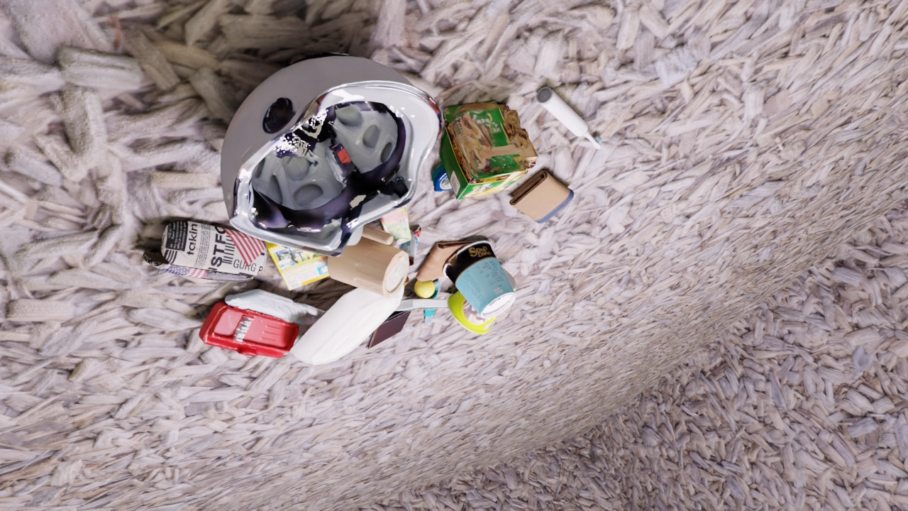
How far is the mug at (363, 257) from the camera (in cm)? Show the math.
Edge pixels: (327, 257), (405, 282)
Real size: about 12.8 cm
Size in the image = sqrt((405 - 327)^2 + (282 - 257)^2) = 82 px
Focal length: about 650 px
Depth = focal length * real size / size in the image = 650 * 12.8 / 82 = 101.5 cm
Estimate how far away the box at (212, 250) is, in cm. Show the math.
Edge pixels: (147, 250), (262, 269)
Real size: about 16.7 cm
Size in the image = sqrt((262 - 147)^2 + (269 - 250)^2) = 117 px
Depth = focal length * real size / size in the image = 650 * 16.7 / 117 = 92.8 cm
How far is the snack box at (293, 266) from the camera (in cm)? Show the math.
Edge pixels: (272, 260), (326, 260)
Real size: about 8.5 cm
Size in the image = 326 - 272 = 54 px
Depth = focal length * real size / size in the image = 650 * 8.5 / 54 = 102.3 cm
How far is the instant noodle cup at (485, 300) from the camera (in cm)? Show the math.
Edge pixels: (482, 258), (482, 334)
Real size: about 15.9 cm
Size in the image = 334 - 258 = 76 px
Depth = focal length * real size / size in the image = 650 * 15.9 / 76 = 136.0 cm
